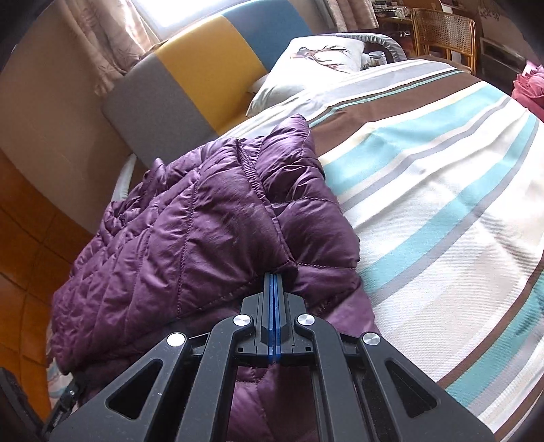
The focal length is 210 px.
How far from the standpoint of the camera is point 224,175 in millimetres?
142

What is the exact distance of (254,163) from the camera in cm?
16.2

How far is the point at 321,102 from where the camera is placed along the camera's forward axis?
9.72 inches

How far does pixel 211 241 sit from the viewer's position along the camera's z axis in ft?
0.383

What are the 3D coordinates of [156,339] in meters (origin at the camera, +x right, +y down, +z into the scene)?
(-0.076, 0.074, 0.110)

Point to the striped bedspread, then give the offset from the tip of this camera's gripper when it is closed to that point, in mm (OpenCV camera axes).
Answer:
(442, 191), offset (132, -65, -7)

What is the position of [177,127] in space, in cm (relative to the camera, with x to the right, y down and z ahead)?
(-42.9, -46.0, 81.4)

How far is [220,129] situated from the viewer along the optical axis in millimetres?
836

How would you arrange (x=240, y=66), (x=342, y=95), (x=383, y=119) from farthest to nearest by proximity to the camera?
1. (x=240, y=66)
2. (x=342, y=95)
3. (x=383, y=119)

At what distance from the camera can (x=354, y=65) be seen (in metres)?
0.499

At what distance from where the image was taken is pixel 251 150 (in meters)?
0.176

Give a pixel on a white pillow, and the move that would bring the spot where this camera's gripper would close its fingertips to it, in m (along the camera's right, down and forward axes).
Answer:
[317,65], offset (0.136, -0.531, 0.360)

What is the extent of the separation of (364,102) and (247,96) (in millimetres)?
800

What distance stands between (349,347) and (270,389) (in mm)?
56

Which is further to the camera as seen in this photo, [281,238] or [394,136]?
[394,136]

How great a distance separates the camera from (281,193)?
0.444 feet

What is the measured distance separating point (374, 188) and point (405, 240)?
0.051 meters

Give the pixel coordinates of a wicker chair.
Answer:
(442, 31)

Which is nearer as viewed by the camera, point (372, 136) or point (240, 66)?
point (372, 136)

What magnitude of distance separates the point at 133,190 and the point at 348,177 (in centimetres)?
35.5
